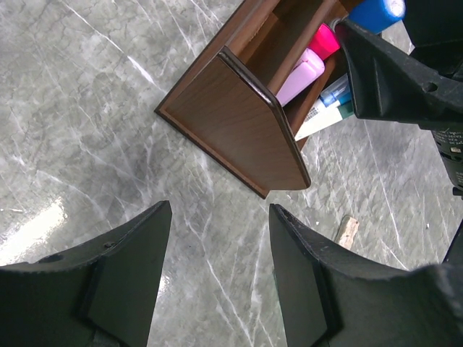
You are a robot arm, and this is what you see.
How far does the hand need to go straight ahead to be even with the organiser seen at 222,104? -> 0.081m
